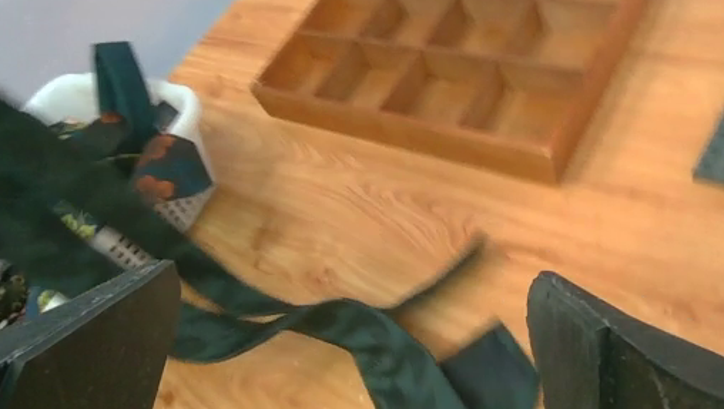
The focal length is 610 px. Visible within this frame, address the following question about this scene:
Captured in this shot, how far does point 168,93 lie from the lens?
0.604 m

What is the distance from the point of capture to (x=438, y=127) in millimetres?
534

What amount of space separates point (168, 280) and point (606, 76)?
48.3 centimetres

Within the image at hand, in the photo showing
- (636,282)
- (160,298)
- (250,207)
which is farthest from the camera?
(250,207)

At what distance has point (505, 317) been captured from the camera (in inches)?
18.14

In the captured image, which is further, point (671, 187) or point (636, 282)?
point (671, 187)

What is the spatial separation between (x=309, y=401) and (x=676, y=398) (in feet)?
1.441

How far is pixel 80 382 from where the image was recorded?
10.1cm

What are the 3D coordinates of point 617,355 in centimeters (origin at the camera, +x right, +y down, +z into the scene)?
(3.8, 2.3, 9.0)

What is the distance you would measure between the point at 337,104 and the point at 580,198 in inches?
9.74

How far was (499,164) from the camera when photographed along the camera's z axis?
522 millimetres

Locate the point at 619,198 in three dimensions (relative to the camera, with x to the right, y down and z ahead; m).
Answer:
(0.203, -0.005, 0.477)

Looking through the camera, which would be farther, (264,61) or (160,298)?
(264,61)

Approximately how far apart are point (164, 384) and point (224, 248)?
0.139m

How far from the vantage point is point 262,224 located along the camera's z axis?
613 mm

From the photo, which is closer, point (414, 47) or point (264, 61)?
point (414, 47)

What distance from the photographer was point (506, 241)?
0.496m

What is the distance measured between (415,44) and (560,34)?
0.142 metres

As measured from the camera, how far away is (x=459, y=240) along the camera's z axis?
0.514m

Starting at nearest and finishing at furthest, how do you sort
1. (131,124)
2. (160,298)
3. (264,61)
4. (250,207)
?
(160,298), (131,124), (250,207), (264,61)

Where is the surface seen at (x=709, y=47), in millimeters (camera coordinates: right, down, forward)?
(303, -137, 524)

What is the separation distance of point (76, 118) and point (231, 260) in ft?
0.894

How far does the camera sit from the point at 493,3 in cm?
62.1
